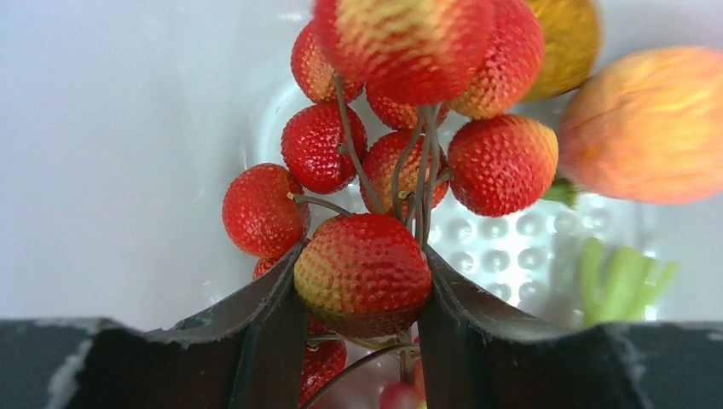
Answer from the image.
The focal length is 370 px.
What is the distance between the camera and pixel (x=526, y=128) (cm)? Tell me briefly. From the viewpoint of this photo, pixel (x=526, y=128) is 12.6 cm away.
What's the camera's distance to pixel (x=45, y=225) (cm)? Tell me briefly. The range from the camera to pixel (x=45, y=225) is 22.5 cm.
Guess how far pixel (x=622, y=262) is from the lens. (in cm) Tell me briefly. The z-distance from the camera to pixel (x=622, y=262) is 18.0 cm.
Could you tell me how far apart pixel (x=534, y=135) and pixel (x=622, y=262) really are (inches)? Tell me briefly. The distance from pixel (x=534, y=135) to pixel (x=622, y=262) is 4.0 in.
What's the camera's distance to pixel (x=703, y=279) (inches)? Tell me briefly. Pixel (x=703, y=279) appears at a camera distance of 7.6 in.
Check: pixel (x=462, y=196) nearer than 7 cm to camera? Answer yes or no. No.
